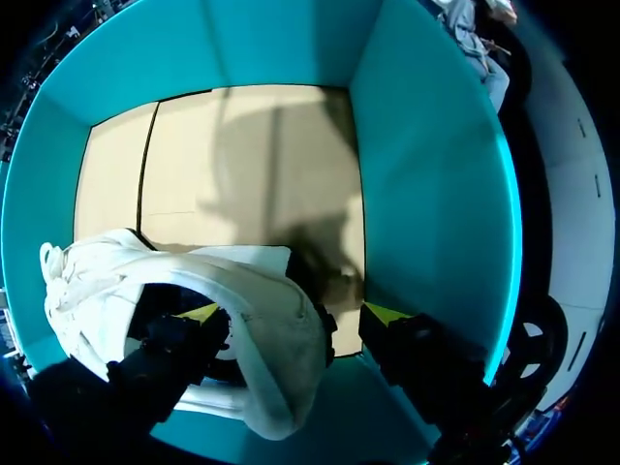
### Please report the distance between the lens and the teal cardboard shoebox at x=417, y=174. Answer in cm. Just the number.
9.5

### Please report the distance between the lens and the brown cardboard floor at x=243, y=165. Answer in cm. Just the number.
16.4

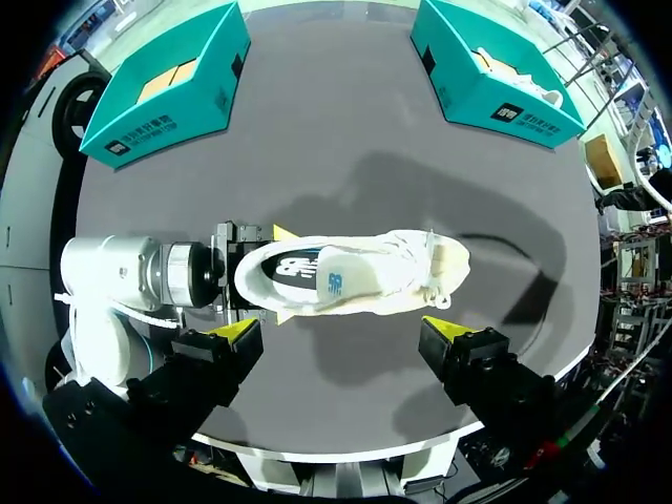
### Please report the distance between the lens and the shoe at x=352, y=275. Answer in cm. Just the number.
22.4

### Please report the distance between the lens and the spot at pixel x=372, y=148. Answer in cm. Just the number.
32.5

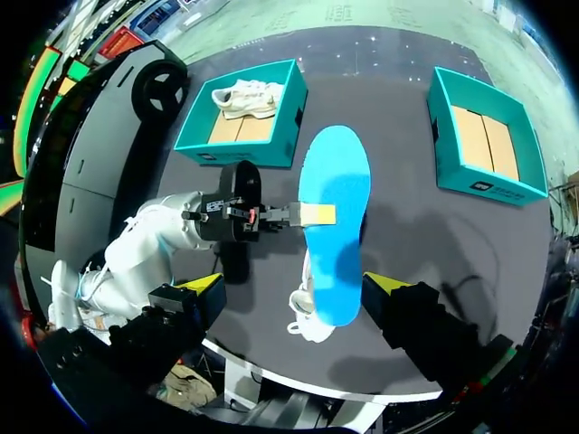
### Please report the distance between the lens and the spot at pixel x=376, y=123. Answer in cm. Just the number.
46.1

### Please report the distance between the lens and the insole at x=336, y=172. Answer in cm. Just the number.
22.4

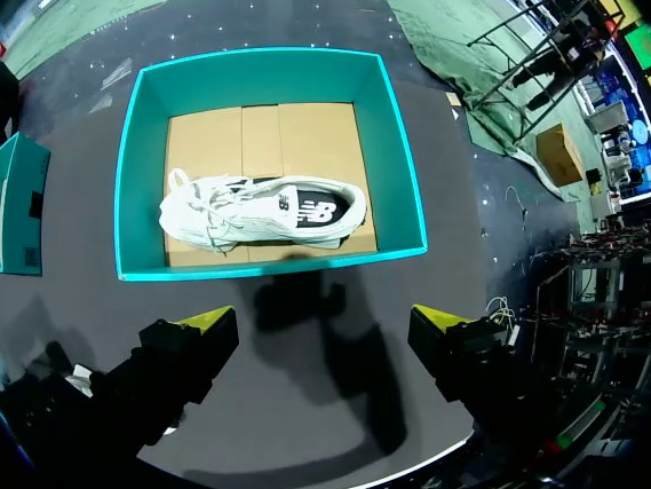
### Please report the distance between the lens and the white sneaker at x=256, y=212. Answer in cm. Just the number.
27.6

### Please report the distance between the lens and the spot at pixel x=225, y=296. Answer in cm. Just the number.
35.5

